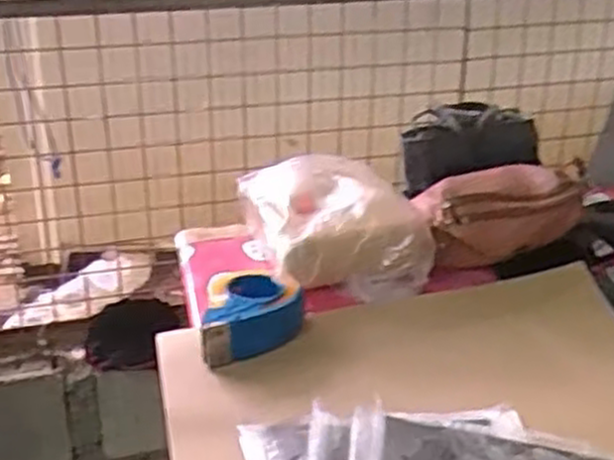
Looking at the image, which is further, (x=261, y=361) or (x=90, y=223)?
(x=90, y=223)

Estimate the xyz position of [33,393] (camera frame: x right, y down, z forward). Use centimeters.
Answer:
(-44.6, 26.4, 128.2)

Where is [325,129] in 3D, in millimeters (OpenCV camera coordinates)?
(32, -171, 1308)

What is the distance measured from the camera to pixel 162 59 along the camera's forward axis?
1201mm

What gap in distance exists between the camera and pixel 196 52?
3.946ft

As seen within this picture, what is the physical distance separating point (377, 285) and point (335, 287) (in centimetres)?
5.8

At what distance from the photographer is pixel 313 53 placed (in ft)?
4.135

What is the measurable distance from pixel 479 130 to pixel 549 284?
308 mm

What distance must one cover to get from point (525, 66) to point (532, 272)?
1.328 feet

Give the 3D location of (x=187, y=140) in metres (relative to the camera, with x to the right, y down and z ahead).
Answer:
(-0.194, -0.147, 1.262)

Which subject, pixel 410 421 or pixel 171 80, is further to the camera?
pixel 171 80

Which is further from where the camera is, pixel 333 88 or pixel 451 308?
pixel 333 88

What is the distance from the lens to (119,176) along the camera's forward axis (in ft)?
4.147

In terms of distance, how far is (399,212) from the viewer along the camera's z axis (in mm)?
1111

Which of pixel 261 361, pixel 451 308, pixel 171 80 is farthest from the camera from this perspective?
pixel 171 80

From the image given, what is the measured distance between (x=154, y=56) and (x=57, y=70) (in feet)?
0.484

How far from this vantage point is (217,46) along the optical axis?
1209 mm

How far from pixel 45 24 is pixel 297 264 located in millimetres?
513

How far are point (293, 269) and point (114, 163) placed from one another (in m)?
0.386

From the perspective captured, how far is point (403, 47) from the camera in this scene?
1.296 metres

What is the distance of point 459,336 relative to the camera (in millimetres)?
1061

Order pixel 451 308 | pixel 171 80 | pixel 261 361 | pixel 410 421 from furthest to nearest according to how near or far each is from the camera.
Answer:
pixel 171 80 > pixel 451 308 > pixel 261 361 > pixel 410 421

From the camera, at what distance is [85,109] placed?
3.947 feet
